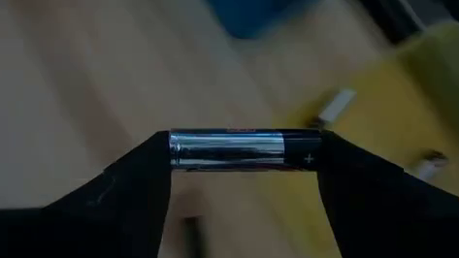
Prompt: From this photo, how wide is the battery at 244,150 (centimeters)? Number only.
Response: 1.2

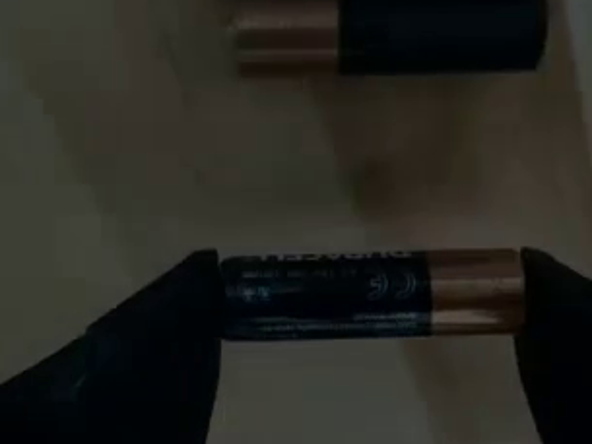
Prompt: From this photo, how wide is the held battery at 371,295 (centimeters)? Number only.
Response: 1.2

